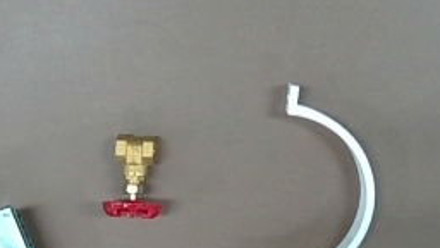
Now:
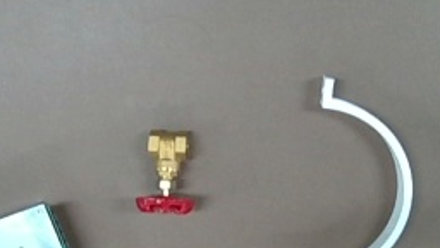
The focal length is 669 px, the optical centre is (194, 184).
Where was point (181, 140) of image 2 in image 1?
[148, 145]
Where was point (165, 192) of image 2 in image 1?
[132, 196]
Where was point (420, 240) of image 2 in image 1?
[382, 244]
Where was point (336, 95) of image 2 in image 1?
[300, 102]
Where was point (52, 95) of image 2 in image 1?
[19, 99]
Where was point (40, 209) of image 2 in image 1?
[6, 213]
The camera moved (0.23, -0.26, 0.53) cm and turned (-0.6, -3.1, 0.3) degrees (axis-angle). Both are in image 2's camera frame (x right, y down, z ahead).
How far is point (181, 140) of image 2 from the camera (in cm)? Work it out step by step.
Same point in image 1: (148, 145)
Lens distortion: small
Without the rotation = (148, 145) rotated by (0.6, 3.1, -0.3) degrees = (184, 138)
Disparity in x = 184 - 181 = 3 px, too small to triangulate
Estimated depth ≈ 58.7 cm
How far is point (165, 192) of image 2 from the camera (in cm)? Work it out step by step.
Same point in image 1: (132, 196)
Lens distortion: small
Without the rotation = (132, 196) rotated by (0.6, 3.1, -0.3) degrees = (168, 189)
Disparity in x = 168 - 165 = 3 px, too small to triangulate
Estimated depth ≈ 59.2 cm
